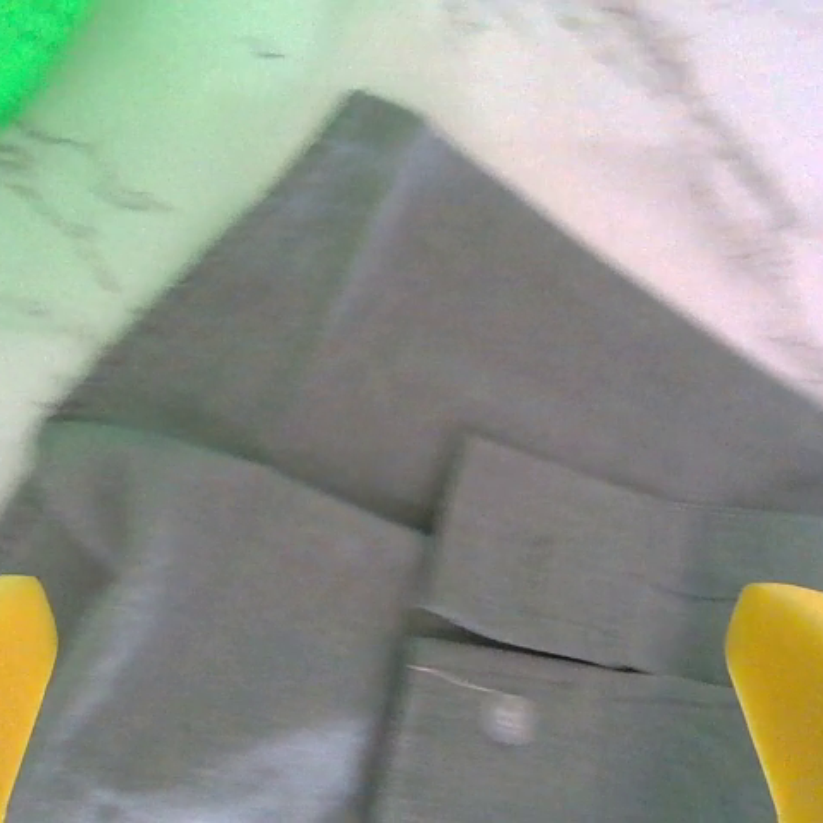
Question: Gripper's trailing side when heading for the cuff, camera view: left or right?
Answer: left

Question: Trimming the image upward from its lower edge, which of the cuff or the pale button seen at [506, 722] is the first to be trimmed off?
Answer: the pale button

